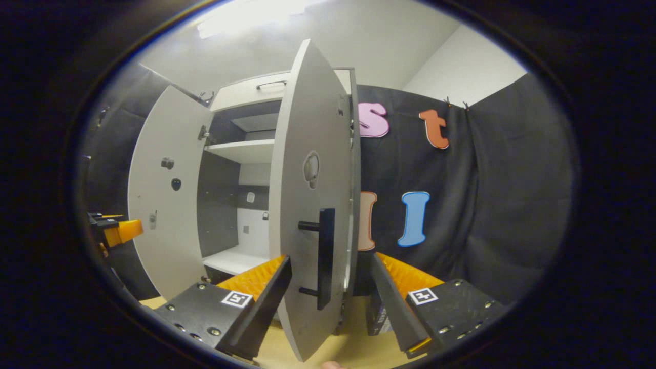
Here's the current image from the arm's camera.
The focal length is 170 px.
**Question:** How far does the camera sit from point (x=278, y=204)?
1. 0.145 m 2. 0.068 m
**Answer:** 1.

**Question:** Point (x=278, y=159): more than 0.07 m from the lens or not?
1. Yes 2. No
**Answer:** 1.

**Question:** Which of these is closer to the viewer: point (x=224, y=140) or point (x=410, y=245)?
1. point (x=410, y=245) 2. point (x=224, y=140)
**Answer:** 2.

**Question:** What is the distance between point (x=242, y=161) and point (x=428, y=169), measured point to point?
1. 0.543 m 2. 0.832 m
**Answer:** 2.

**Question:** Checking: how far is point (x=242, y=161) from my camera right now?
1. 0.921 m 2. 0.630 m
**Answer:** 2.

